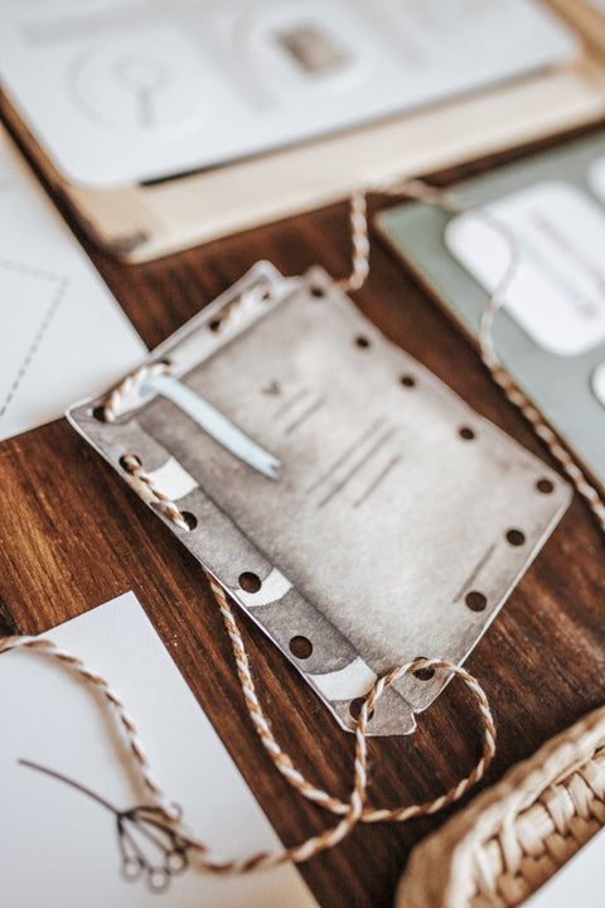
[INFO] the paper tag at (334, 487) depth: 24.3 cm.
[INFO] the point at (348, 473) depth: 24.6 cm.
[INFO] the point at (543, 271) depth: 29.3 cm.
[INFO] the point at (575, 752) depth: 21.0 cm.
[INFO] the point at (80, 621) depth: 22.2 cm.
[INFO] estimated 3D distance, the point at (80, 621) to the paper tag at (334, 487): 6.8 cm.
